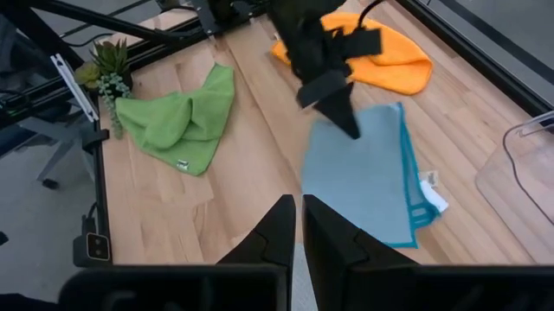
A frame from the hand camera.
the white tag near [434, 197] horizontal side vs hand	right
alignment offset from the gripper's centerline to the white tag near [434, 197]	right by 22.7 centimeters; down by 14.7 centimeters
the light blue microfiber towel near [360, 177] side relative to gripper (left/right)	right
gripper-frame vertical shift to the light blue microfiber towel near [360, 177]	down by 13.4 centimeters
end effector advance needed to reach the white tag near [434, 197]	27.3 centimeters
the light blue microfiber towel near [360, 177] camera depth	45.2 centimeters
